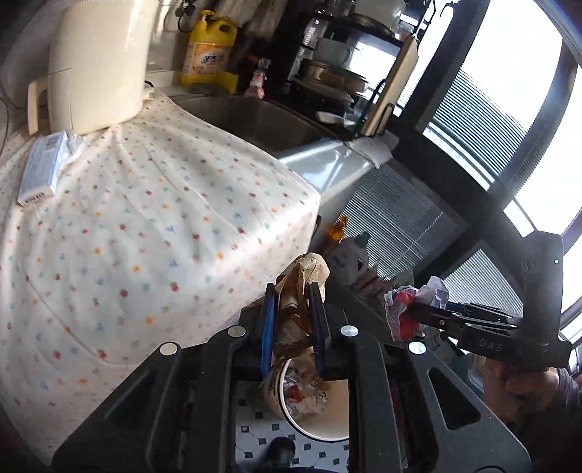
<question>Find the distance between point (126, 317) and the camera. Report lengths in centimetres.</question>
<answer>12.9</answer>
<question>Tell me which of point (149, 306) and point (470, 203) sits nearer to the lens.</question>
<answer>point (149, 306)</answer>
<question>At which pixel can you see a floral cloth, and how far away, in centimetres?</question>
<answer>(152, 204), 20.7 centimetres</answer>
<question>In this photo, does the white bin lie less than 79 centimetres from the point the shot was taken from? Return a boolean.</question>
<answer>true</answer>
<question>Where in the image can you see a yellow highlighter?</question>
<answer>not in frame</answer>
